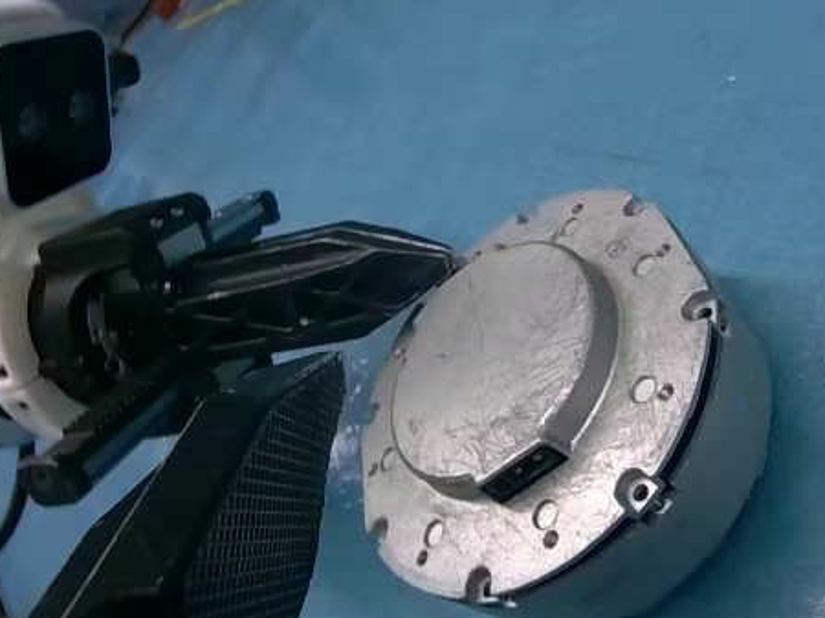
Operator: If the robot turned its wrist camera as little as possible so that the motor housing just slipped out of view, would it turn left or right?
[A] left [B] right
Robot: A
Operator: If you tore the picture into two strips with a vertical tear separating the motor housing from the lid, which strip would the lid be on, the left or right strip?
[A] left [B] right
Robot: A
